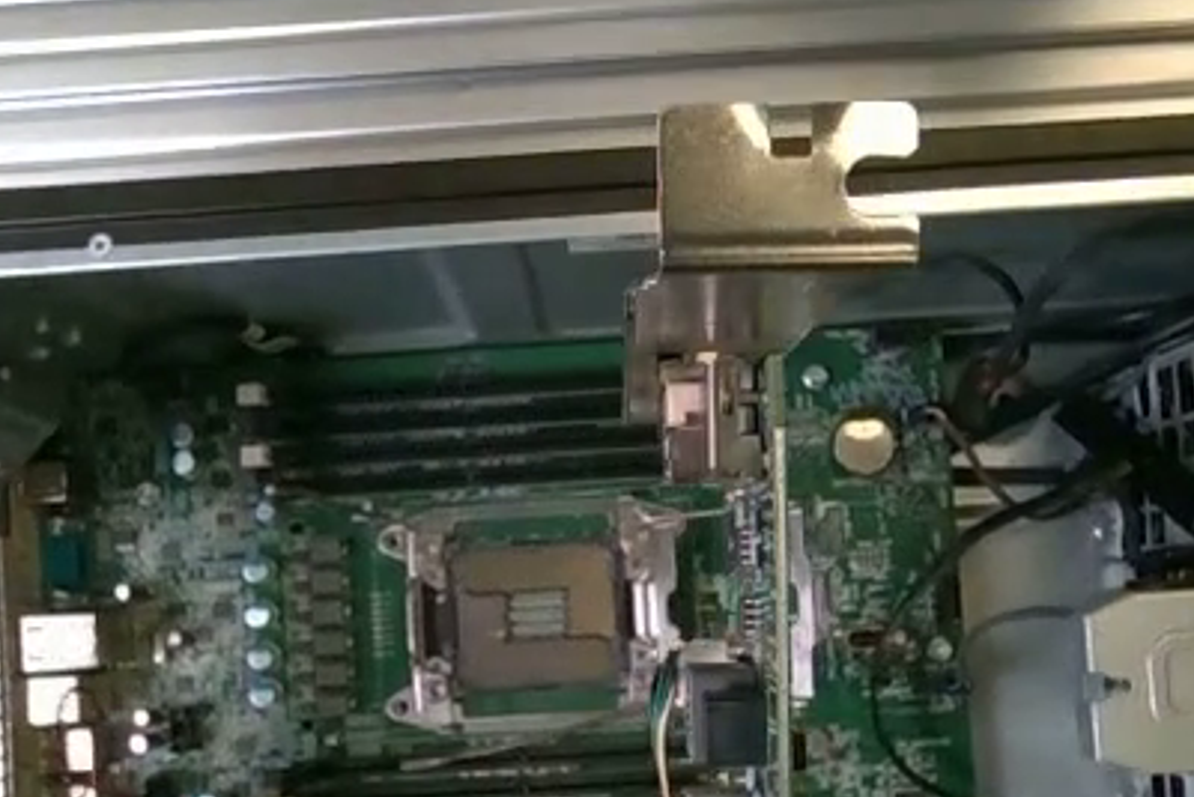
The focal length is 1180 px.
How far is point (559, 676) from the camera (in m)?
0.39
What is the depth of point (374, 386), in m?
0.40
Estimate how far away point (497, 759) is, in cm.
39.2
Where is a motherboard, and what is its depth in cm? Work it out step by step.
Position in the image: (413, 589)
Opposite edges: (101, 777), (955, 676)
Size in the image = √((955 − 101)² + (777 − 676)²) = 860 px
True size ≈ 28.8 cm
Depth = focal length × true size ÷ size in the image = 1180 × 28.8 ÷ 860 = 39.5 cm
